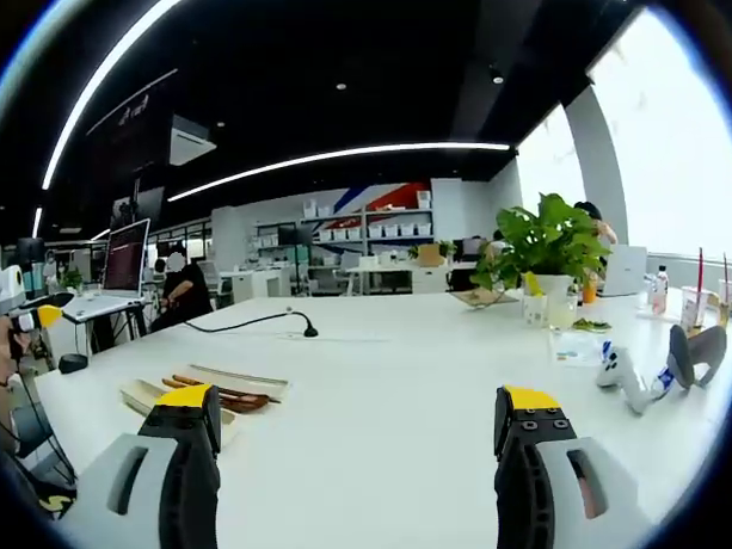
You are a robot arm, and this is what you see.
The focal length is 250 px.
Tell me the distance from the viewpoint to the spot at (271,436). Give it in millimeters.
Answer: 237 mm
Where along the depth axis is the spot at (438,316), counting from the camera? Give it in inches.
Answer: 29.5 in
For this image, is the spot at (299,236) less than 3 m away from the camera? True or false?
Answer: false
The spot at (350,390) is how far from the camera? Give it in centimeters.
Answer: 35.4 cm
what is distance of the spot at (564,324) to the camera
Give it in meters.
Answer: 0.496 m
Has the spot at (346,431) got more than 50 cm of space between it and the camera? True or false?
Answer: false
